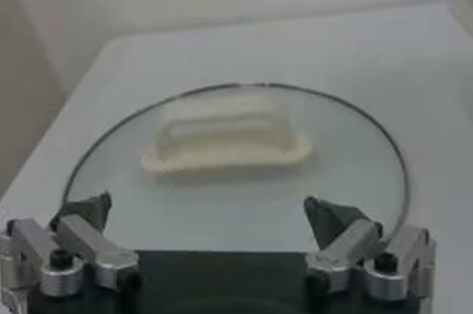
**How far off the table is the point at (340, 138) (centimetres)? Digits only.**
0.0

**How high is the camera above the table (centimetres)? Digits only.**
27.5

